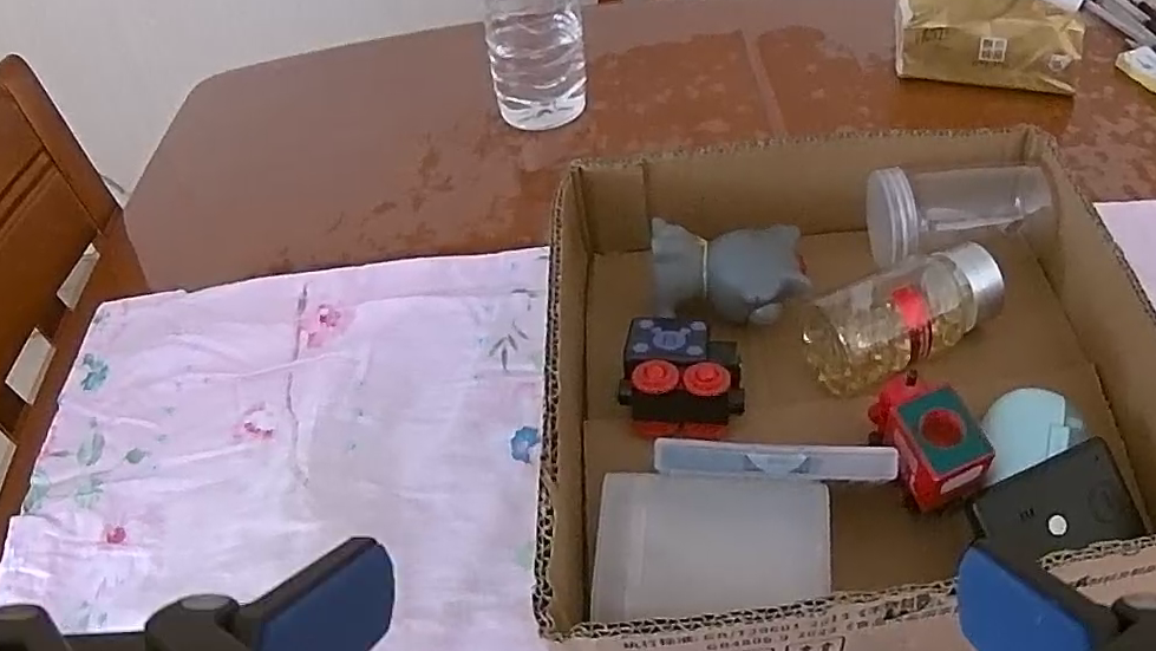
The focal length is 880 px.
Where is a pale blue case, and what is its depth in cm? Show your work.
Location: (776, 461)
Opposite edges: (653, 457), (897, 466)
Size in the image = sqrt((897 - 653)^2 + (466 - 457)^2) = 244 px
Actual size: about 9.2 cm
Distance from the camera = focal length * actual size / size in the image = 880 * 9.2 / 244 = 33.2 cm
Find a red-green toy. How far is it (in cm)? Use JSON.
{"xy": [934, 448], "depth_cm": 31.8}
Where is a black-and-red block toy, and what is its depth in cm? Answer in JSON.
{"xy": [679, 379], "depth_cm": 36.2}
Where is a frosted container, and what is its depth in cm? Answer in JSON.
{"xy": [707, 549], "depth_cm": 30.1}
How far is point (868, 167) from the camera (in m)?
0.437
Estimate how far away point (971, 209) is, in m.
0.412
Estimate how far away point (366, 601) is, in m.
0.123
